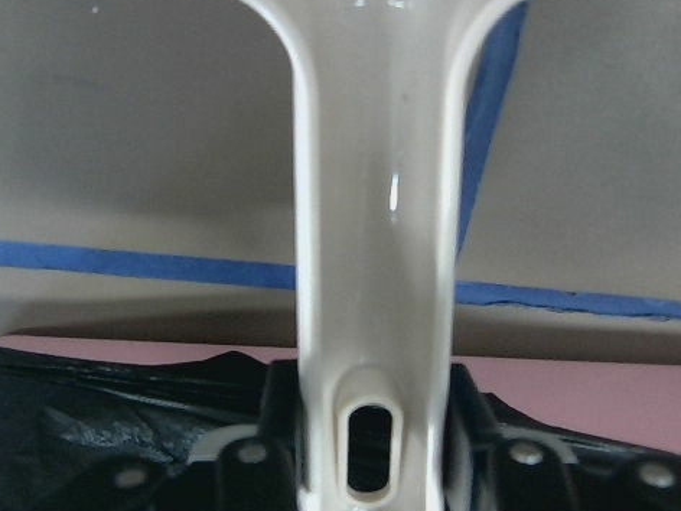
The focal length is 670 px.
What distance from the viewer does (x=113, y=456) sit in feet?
0.341

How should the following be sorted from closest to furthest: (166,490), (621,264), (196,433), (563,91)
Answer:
(166,490), (196,433), (563,91), (621,264)

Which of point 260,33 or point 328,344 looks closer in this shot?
point 328,344

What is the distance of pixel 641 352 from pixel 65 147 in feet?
0.675

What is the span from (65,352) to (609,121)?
7.11 inches

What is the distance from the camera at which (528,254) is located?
0.718 ft

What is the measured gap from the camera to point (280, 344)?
23.1 cm

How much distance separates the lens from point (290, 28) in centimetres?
13.0

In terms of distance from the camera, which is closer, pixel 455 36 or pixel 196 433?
pixel 455 36

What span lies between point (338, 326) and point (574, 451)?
2.02 inches

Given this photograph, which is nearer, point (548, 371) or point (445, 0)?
point (445, 0)

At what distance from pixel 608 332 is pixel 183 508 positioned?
18.1cm

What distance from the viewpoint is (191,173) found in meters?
0.195

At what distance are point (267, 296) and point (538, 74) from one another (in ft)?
0.353

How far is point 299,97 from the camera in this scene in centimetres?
13.4

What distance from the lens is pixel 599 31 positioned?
18.6cm

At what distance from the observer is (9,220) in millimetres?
198

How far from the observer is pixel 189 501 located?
0.341 ft

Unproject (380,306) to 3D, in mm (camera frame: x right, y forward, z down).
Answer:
(8, 142, 11)

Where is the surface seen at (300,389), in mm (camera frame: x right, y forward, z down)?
(-8, 142, 28)

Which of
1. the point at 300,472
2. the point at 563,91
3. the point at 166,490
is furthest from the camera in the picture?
the point at 563,91

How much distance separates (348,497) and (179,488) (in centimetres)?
5.6

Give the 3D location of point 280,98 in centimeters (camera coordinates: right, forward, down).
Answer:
(-1.7, 18.8, -4.4)
